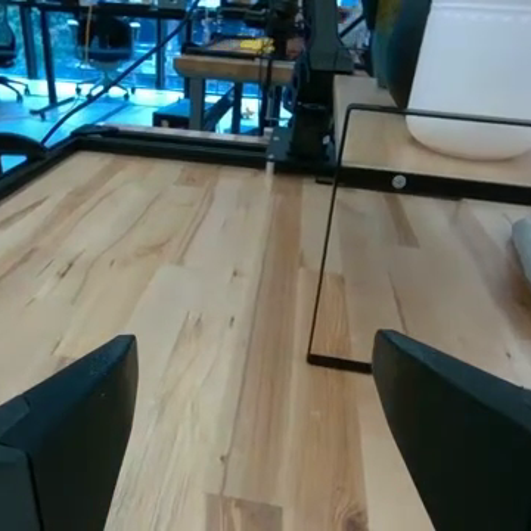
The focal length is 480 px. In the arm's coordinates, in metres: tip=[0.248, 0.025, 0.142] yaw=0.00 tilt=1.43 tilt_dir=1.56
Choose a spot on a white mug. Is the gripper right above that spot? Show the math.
White mug: at (502, 43)
Where the gripper would land: below the image
Offset right in the image ≈ 0.155 m
Offset up in the image ≈ 0.215 m
Image right, in the arm's axes = (cos(yaw), sin(yaw)) = (cos(0.00), sin(0.00)) = (1.000, 0.000)
Image up, in the arm's axes = (-sin(yaw), cos(yaw)) = (0.000, 1.000)
Move = offset right · image right + offset up · image up = 0.155 · (1.000, 0.000) + 0.215 · (0.000, 1.000) = (0.155, 0.215) m
Goal = tip + move = (0.248, 0.025) + (0.155, 0.215) = (0.403, 0.240) m
Length of the move = √(0.155² + 0.215²) = 0.265 m
Lined up (within 0.02 m)? 0.265 ≥ 0.02, so no
